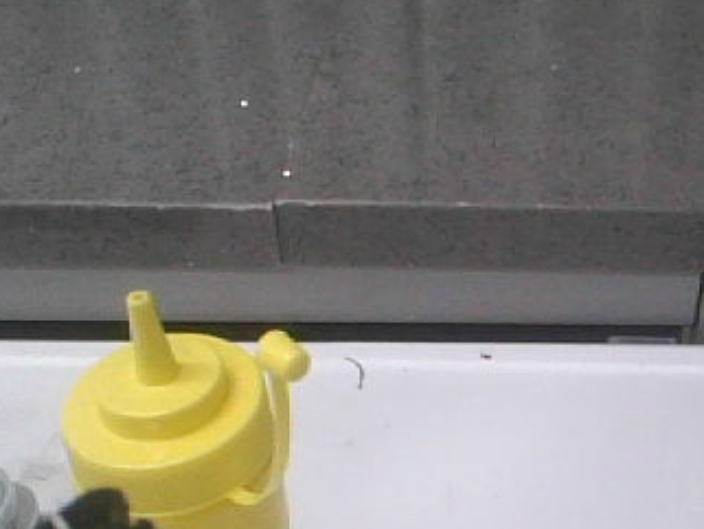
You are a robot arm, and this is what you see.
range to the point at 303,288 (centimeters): 59
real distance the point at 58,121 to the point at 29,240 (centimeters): 9
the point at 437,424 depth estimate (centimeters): 55
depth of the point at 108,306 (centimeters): 61
